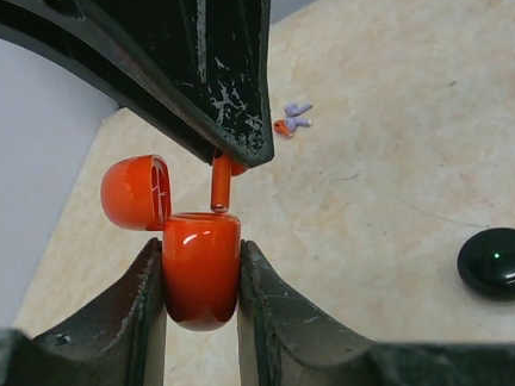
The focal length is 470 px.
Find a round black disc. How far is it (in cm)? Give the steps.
Position in the image: (501, 261)
Edge pixels: (503, 228), (503, 299)
Span in the image = 299 - 228 = 71 px
True span ≈ 4.6 cm
Depth = focal length · true span / span in the image = 470 · 4.6 / 71 = 30.5 cm
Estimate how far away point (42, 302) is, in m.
0.663
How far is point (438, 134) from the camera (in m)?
0.394
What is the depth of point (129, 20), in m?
0.120
